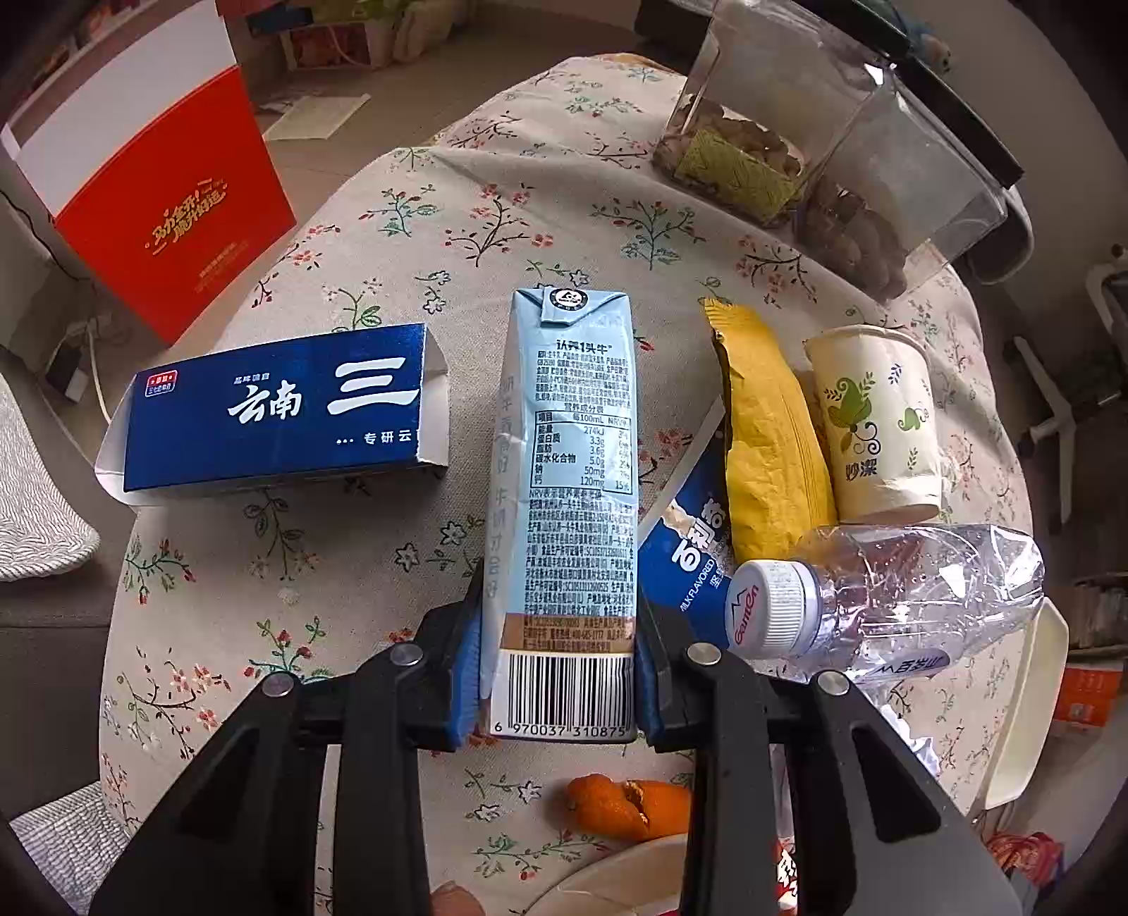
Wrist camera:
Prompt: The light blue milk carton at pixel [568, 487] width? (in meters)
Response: My estimate is 0.033 meters.

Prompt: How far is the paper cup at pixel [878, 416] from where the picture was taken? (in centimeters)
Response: Its depth is about 14.1 centimeters.

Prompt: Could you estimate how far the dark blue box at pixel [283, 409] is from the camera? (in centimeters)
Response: About 9.7 centimeters.

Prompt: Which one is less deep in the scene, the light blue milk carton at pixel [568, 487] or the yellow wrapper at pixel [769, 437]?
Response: Pretty sure it's the light blue milk carton.

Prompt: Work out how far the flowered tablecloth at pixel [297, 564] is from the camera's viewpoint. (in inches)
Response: The flowered tablecloth at pixel [297, 564] sits about 5.4 inches away.

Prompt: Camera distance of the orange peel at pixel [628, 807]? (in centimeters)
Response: Looks like 11.5 centimeters.

